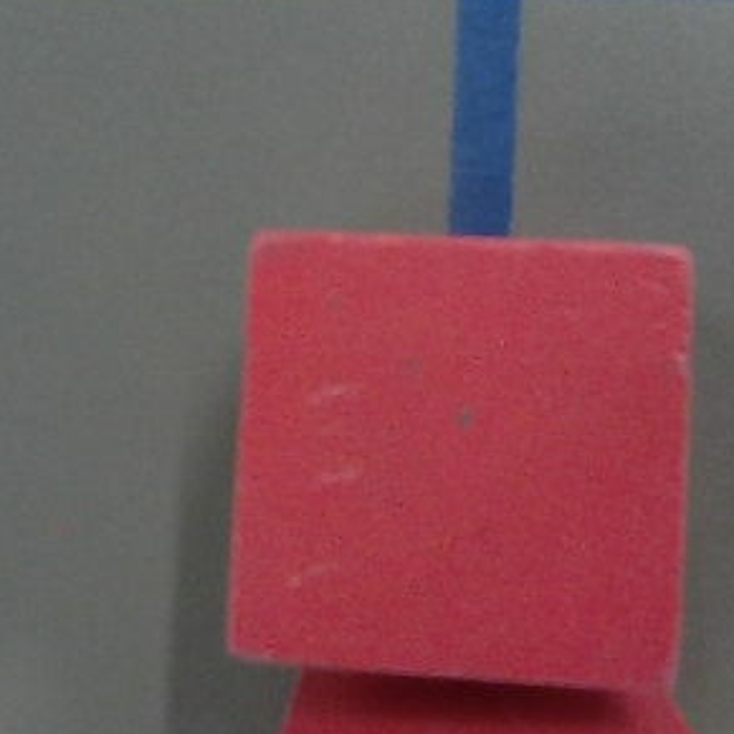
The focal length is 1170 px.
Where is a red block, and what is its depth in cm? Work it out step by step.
Location: (464, 461)
Endpoints: (242, 449), (685, 469)
Size in pixels = sqrt((685 - 242)**2 + (469 - 449)**2) = 443 px
Physical size ~ 5.0 cm
Depth = focal length * physical size / size in pixels = 1170 * 5.0 / 443 = 13.2 cm
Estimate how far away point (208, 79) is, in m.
0.189
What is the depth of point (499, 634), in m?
0.130
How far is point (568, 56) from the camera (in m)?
0.184
